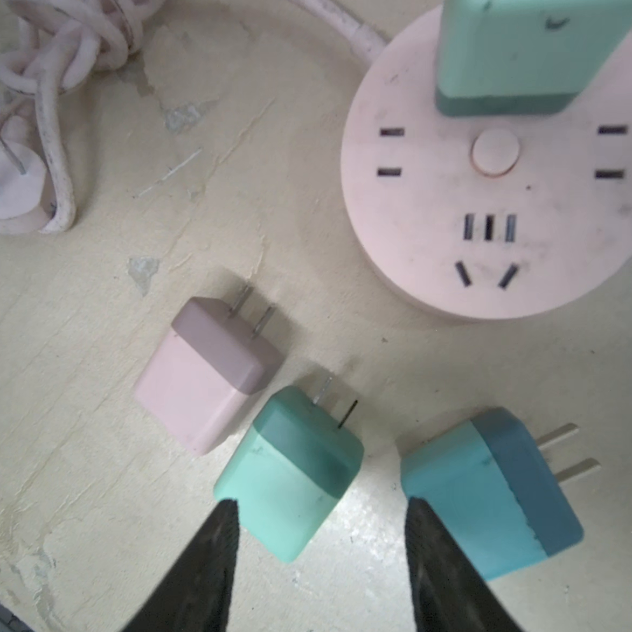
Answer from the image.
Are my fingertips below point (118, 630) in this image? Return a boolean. False.
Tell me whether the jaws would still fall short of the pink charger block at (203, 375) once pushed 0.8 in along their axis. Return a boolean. true
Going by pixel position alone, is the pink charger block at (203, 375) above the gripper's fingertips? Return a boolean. True.
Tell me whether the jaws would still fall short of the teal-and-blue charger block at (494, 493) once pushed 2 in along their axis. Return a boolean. false
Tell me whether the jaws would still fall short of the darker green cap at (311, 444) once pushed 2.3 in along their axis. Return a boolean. false
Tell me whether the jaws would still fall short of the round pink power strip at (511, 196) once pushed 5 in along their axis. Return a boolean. false
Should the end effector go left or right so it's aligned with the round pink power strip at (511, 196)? I'm going with right.
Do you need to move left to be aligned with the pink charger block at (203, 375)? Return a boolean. true
